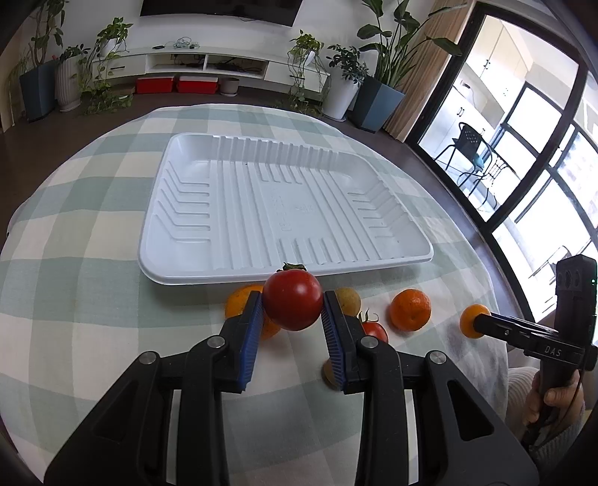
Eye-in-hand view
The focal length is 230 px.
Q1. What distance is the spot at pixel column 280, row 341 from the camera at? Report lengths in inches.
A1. ~5.7 in.

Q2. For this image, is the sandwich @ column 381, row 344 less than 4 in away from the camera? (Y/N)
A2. Not in view.

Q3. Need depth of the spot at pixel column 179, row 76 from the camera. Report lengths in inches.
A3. ~51.7 in.

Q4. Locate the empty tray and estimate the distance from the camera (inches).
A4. column 284, row 209, 9.0 in

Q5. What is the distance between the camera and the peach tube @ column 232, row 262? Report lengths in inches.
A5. Not in frame.

